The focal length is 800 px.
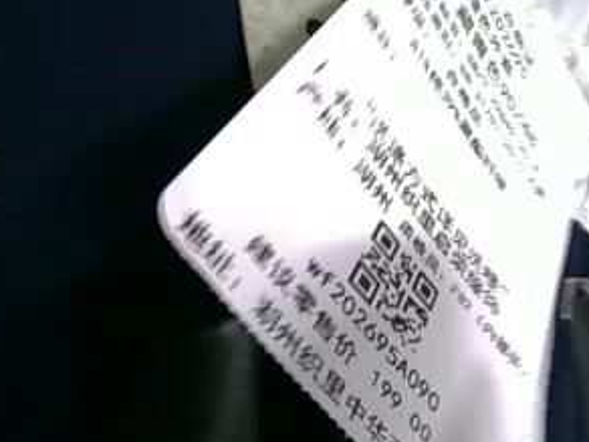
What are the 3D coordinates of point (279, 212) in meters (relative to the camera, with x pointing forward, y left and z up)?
(0.091, 0.002, 0.001)

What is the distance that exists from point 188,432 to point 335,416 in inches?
1.04

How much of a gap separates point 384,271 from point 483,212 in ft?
0.09

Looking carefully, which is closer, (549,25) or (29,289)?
(29,289)

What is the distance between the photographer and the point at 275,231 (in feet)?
0.30

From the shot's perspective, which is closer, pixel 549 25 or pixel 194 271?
pixel 194 271

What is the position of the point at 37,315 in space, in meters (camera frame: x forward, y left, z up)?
(0.077, 0.024, -0.009)

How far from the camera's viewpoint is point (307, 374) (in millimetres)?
88

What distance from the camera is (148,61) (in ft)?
0.30

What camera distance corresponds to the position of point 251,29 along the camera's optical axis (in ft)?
0.34

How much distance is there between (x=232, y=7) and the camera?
0.331 feet

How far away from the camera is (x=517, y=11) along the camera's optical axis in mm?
152

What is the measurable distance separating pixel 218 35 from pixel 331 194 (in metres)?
0.02

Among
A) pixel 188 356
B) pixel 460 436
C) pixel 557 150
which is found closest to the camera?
pixel 188 356

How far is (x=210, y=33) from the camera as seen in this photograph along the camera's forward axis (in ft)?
0.31

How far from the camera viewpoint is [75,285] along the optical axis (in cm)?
7.9

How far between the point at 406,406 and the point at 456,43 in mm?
63

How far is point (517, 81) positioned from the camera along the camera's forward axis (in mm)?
140

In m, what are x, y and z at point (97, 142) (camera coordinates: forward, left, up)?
(0.085, 0.020, 0.008)

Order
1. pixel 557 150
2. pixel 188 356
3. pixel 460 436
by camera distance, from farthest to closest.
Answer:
1. pixel 557 150
2. pixel 460 436
3. pixel 188 356

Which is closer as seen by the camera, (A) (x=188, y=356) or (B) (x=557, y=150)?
(A) (x=188, y=356)

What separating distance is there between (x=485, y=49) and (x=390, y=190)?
1.68 inches

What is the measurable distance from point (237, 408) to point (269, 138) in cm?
3.4
